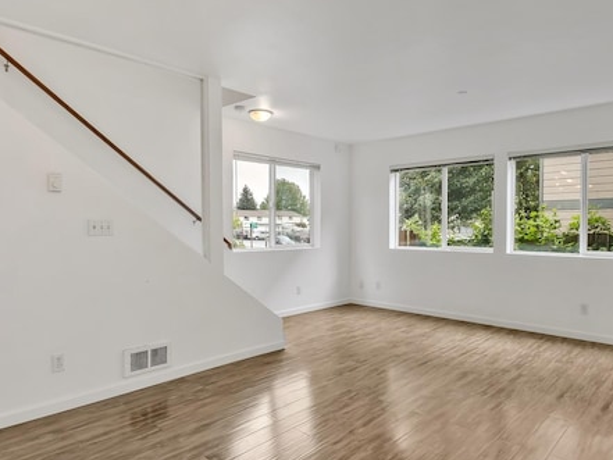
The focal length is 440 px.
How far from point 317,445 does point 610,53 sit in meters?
3.44

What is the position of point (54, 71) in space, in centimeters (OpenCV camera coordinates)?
(-207, -132, 370)

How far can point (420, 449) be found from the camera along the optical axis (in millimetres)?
2463

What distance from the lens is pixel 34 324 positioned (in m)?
2.96

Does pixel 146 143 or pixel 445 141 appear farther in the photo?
pixel 445 141

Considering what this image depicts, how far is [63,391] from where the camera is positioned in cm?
310

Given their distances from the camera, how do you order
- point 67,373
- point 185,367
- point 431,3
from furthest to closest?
point 185,367
point 67,373
point 431,3

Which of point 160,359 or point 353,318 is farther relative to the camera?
point 353,318

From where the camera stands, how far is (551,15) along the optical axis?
2588 millimetres

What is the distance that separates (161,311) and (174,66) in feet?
6.65

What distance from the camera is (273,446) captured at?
99.9 inches

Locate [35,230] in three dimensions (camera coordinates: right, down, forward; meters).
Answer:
(-1.76, -0.01, 2.96)

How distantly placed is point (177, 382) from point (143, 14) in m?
2.72

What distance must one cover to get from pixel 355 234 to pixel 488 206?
85.3 inches

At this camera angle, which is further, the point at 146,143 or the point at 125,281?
the point at 146,143

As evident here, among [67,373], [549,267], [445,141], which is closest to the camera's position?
[67,373]

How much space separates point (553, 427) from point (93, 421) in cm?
292

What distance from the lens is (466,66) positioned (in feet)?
11.3

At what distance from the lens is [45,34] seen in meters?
3.06

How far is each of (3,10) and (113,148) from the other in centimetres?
142

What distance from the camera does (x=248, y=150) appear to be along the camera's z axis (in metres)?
5.48

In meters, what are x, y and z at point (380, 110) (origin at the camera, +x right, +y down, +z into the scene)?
(0.84, -1.35, 4.83)

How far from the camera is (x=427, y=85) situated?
393cm
